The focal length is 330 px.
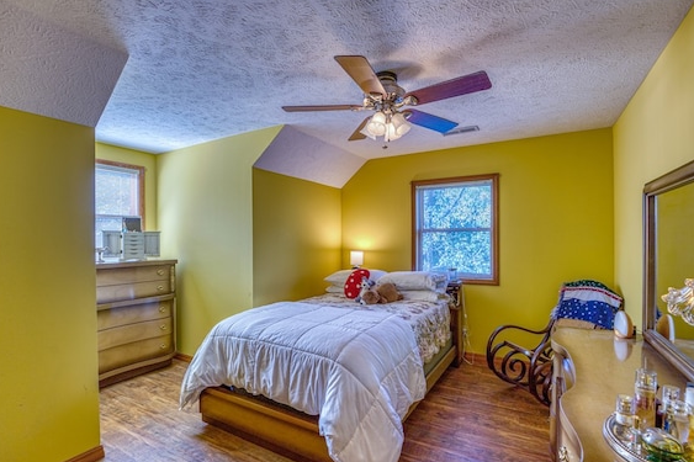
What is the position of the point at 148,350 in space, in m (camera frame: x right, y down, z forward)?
(-2.18, 1.32, 3.61)

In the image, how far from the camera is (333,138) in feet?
12.5

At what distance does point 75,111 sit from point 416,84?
7.36ft

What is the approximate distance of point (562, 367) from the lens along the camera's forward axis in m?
1.84

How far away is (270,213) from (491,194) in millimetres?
2585

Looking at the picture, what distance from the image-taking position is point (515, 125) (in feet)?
10.7

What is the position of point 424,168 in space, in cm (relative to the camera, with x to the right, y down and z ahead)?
(101, -81, 429)

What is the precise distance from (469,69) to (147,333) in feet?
13.0

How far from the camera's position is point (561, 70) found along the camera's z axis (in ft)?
7.21

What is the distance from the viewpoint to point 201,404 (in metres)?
2.49

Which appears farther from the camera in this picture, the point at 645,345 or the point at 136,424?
the point at 136,424

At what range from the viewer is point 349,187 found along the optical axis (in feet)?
16.0

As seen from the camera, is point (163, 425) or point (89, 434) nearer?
point (89, 434)

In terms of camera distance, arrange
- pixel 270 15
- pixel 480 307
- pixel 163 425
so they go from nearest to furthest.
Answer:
pixel 270 15, pixel 163 425, pixel 480 307

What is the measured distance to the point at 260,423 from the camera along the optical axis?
2.19 meters

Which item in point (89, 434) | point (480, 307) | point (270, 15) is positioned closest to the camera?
point (270, 15)

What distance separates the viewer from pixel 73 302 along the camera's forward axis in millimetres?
2111

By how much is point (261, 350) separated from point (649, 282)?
242 cm

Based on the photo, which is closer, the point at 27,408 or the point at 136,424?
the point at 27,408

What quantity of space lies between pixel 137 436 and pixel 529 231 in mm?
4069

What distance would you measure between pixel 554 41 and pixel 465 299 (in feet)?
9.25

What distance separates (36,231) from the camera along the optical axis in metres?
1.97

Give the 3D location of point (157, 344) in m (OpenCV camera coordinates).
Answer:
(-2.14, 1.29, 3.71)
